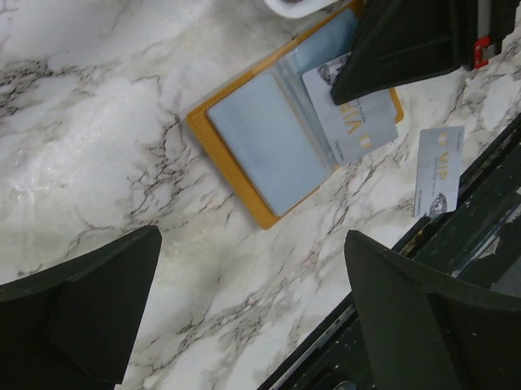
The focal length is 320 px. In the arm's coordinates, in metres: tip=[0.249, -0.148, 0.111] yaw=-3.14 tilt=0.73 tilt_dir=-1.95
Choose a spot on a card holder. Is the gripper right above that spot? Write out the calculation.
Card holder: at (257, 127)
Spot straight below the gripper: (212, 198)
Offset right in the picture ≈ 0.029 m
Offset up in the picture ≈ 0.052 m
Picture right, in the arm's axes = (cos(yaw), sin(yaw)) = (cos(-3.14), sin(-3.14)) = (-1.000, -0.002)
Picture up, in the arm's axes = (-sin(yaw), cos(yaw)) = (0.002, -1.000)
Move = offset right * picture right + offset up * picture up = 0.029 * (-1.000, -0.002) + 0.052 * (0.002, -1.000) = (-0.029, -0.052) m
Goal = tip + move = (0.249, -0.148) + (-0.029, -0.052) = (0.220, -0.200) m
Length of the move = sqrt((-0.029)^2 + (-0.052)^2) = 0.060 m
Lined up (within 0.02 m)? 0.060 >= 0.02, so no
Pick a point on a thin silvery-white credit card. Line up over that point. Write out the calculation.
Thin silvery-white credit card: at (440, 148)
Spot straight below the gripper: (212, 198)
Offset right in the picture ≈ 0.217 m
Offset up in the picture ≈ 0.035 m
Picture right, in the arm's axes = (cos(yaw), sin(yaw)) = (cos(-3.14), sin(-3.14)) = (-1.000, -0.002)
Picture up, in the arm's axes = (-sin(yaw), cos(yaw)) = (0.002, -1.000)
Move = offset right * picture right + offset up * picture up = 0.217 * (-1.000, -0.002) + 0.035 * (0.002, -1.000) = (-0.217, -0.035) m
Goal = tip + move = (0.249, -0.148) + (-0.217, -0.035) = (0.032, -0.183) m
Length of the move = sqrt((-0.217)^2 + (-0.035)^2) = 0.220 m
Lined up already (within 0.02 m)? 0.220 >= 0.02, so no
